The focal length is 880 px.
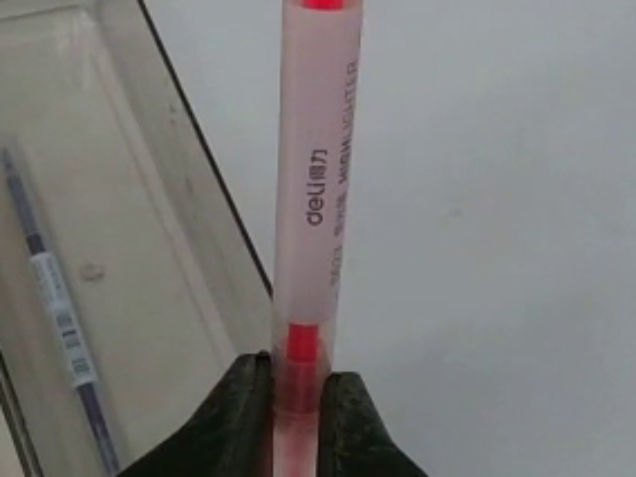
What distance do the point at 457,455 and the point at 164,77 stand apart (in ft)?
0.538

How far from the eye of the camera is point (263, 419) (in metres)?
0.118

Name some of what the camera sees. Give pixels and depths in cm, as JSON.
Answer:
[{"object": "end bin", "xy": [178, 106], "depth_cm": 28.4}, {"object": "pink pen", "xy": [323, 81], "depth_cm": 11.5}, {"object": "thin pen", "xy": [57, 310], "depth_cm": 30.1}]

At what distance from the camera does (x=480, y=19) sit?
40.0cm

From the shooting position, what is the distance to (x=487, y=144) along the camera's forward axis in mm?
370

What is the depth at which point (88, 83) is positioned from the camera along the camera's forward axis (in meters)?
0.342

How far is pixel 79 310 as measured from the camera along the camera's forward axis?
11.92 inches

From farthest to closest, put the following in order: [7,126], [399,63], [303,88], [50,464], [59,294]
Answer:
[399,63] → [7,126] → [59,294] → [50,464] → [303,88]

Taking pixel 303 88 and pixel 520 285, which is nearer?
pixel 303 88

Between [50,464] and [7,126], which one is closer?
[50,464]

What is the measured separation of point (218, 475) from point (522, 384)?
24.8 cm

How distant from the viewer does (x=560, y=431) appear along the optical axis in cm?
32.0

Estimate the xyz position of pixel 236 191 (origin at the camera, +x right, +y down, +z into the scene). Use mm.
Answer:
(-31, -17, 338)

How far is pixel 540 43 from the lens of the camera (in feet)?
1.316

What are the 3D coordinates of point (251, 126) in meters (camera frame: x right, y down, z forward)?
(-0.026, -0.044, 0.351)

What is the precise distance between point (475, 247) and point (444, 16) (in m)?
0.113

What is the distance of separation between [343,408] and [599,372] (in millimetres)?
240

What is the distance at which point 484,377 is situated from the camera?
0.323m
